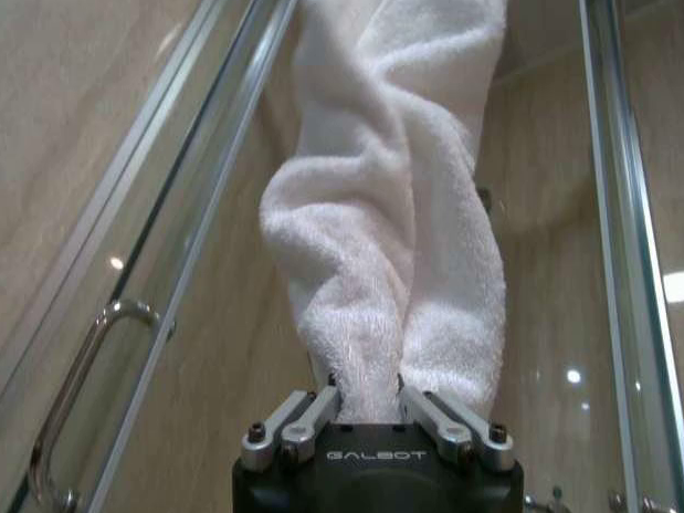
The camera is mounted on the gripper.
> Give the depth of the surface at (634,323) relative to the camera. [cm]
approx. 41.7 cm
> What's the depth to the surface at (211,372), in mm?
approx. 906 mm
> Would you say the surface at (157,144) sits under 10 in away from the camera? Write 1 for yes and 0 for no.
0
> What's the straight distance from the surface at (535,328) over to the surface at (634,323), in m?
approx. 0.537 m
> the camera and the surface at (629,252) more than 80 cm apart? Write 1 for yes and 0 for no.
0
